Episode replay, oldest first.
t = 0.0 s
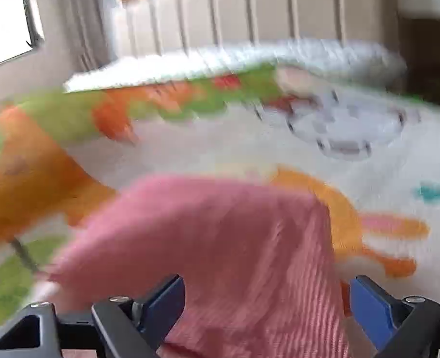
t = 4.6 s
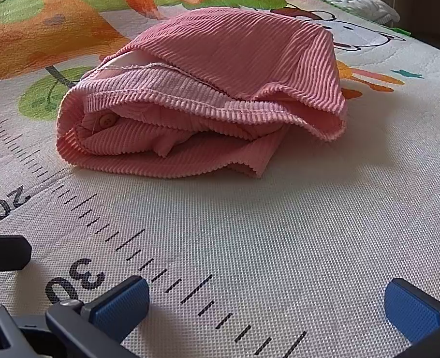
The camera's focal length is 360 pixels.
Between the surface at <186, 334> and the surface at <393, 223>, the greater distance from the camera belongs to the surface at <393, 223>.
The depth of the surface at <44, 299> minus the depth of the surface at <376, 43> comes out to -33.2 centimetres.
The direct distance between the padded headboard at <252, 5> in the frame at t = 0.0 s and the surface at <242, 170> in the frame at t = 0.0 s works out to 121.2 centimetres.
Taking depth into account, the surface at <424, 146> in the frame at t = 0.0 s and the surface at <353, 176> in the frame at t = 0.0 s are 11.9 centimetres apart.
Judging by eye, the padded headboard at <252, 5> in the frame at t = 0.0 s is 137.9 centimetres from the camera.
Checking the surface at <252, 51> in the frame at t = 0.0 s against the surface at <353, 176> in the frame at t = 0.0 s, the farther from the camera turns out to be the surface at <252, 51> in the frame at t = 0.0 s.
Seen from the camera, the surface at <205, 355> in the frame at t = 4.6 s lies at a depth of 13.0 centimetres.
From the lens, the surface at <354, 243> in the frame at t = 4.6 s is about 16.9 centimetres away.
